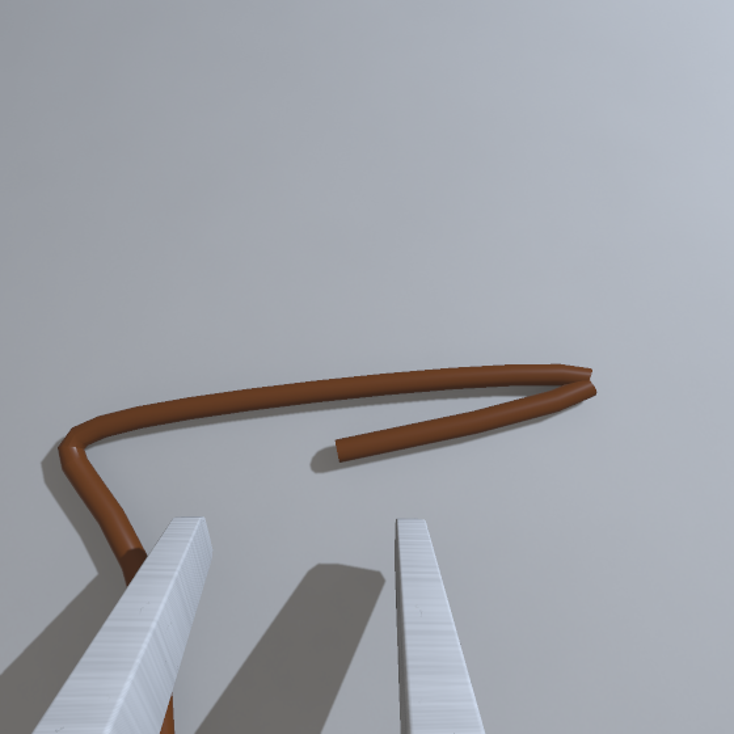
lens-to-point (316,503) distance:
4.7 inches.
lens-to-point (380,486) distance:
4.7 inches.
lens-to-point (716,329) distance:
5.3 inches.
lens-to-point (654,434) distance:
4.9 inches.
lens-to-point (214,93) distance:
6.3 inches.
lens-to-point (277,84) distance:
6.3 inches.
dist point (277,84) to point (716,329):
5.9 inches.
